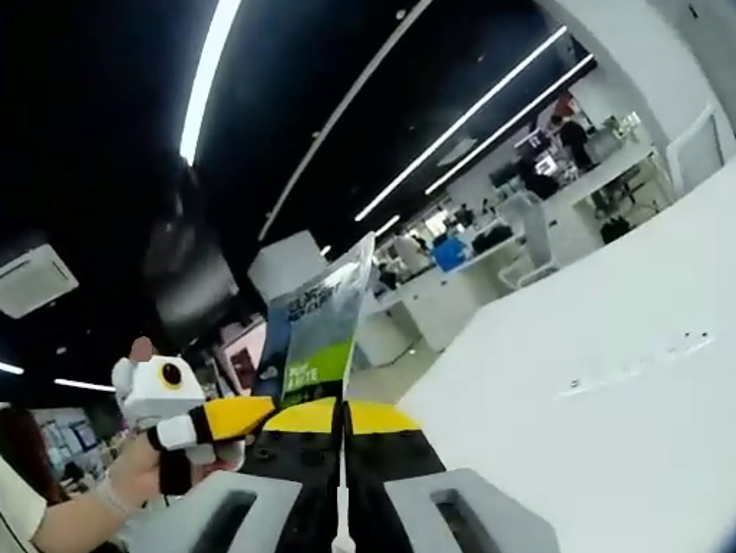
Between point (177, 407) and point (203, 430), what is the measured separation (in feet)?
0.271

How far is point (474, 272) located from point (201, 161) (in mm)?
2753

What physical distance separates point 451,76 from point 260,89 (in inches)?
95.45

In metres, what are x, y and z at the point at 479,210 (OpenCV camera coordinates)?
(1.933, -1.112, 4.892)

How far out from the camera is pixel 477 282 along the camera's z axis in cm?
259.1

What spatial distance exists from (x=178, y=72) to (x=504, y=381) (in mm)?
2289

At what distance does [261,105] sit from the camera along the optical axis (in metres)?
2.250

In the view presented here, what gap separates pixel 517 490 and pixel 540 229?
6.136 feet

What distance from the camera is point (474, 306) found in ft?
8.355

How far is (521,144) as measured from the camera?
4007 millimetres

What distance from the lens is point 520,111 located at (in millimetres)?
4203

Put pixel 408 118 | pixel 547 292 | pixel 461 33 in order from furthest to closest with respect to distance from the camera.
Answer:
pixel 408 118 → pixel 461 33 → pixel 547 292

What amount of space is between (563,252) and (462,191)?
11.680ft

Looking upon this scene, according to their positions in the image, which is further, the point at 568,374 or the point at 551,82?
the point at 551,82

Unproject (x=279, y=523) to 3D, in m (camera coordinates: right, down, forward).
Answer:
(-0.016, 0.049, 0.043)

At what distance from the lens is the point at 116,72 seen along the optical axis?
104.6cm

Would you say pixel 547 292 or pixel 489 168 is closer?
pixel 547 292

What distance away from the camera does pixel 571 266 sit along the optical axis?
0.822 m

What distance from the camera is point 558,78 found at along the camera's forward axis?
140.10 inches

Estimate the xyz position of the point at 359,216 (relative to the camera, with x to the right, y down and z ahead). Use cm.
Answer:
(-15.2, -110.0, 548.2)

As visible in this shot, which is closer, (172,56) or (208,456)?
(208,456)

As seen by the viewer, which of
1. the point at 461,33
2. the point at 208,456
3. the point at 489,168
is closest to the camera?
the point at 208,456

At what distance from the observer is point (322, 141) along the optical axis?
10.285 ft
